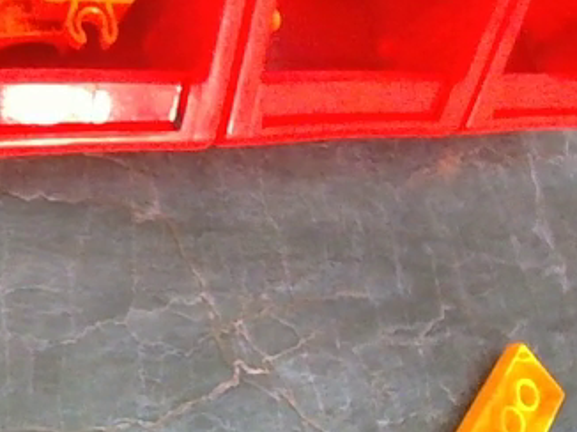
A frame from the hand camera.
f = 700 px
**What's the distance from my viewpoint to pixel <280, 197> (mm)?**
Approx. 293 mm.

**What's the distance from my viewpoint to pixel <496, 262> (mm)?**
Approx. 346 mm.

**What's the distance from my viewpoint to pixel <402, 227> (mm)?**
Approx. 322 mm.

